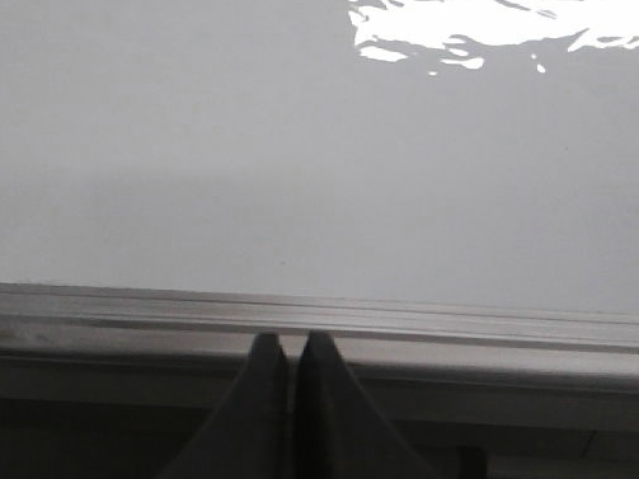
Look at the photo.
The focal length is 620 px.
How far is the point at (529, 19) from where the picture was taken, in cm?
19.8 cm
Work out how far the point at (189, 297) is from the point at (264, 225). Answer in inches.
1.2 in
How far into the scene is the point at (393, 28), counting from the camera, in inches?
7.8 in
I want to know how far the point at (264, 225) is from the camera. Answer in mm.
191 mm
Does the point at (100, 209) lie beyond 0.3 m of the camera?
no
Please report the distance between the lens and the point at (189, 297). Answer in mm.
185 mm
